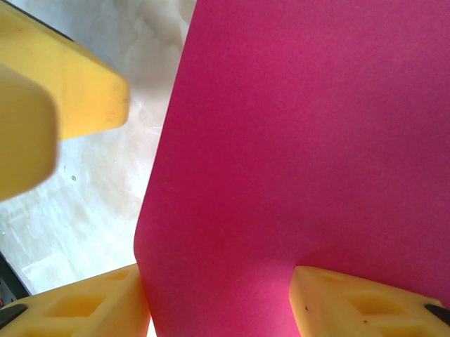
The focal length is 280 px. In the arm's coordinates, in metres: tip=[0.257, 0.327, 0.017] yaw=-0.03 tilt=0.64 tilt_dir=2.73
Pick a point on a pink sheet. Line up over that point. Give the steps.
Pink sheet: at (304, 154)
Spot straight below the gripper: (227, 275)
Error right in the picture ≈ 0.021 m
Error up in the picture ≈ 0.043 m
Picture right, in the arm's axes = (cos(yaw), sin(yaw)) = (cos(-0.03), sin(-0.03)) = (1.000, -0.030)
Picture up, in the arm's axes = (-sin(yaw), cos(yaw)) = (0.030, 1.000)
Move = error right × picture right + error up × picture up = 0.021 × (1.000, -0.030) + 0.043 × (0.030, 1.000) = (0.022, 0.042) m
New position = tip + move = (0.257, 0.327) + (0.022, 0.042) = (0.279, 0.369) m
Length of the move = √(0.022² + 0.042²) = 0.047 m
Lined up already (within 0.02 m)? 0.047 ≥ 0.02, so no
